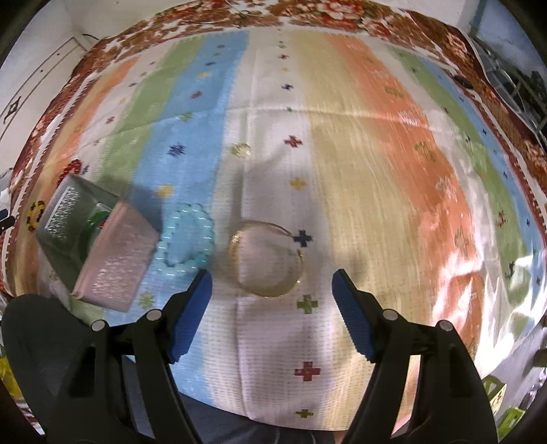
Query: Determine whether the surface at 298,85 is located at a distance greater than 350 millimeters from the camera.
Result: no
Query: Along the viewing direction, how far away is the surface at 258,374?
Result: 139 millimeters
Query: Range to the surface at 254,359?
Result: 143 millimeters
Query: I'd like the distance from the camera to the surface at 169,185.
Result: 213 millimeters
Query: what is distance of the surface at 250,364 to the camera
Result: 142 millimeters
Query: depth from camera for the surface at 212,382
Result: 138 millimeters
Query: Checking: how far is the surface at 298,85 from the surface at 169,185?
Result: 235 millimeters
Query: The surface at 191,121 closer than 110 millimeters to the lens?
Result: no
